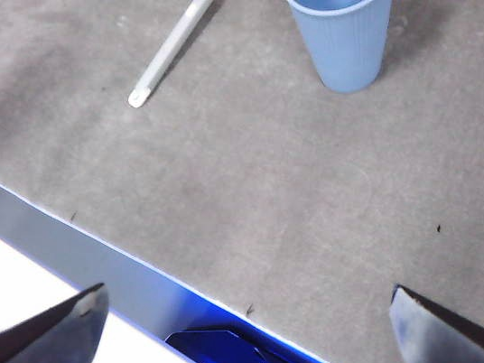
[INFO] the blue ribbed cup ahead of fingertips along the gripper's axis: 8.1 in
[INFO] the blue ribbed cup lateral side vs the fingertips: Right
